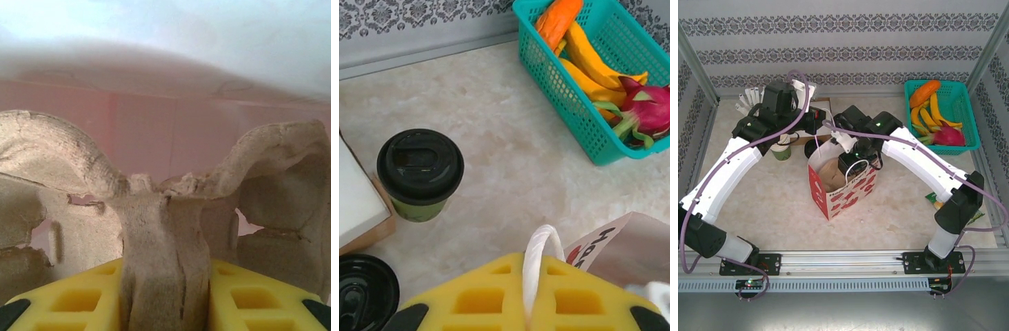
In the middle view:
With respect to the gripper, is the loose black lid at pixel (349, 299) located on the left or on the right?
left
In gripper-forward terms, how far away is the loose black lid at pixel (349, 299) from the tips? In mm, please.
159 mm
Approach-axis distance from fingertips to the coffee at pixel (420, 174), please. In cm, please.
20.9 cm
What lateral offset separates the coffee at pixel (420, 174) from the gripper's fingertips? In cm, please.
left: 11.0 cm
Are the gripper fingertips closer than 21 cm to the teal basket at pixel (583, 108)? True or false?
false
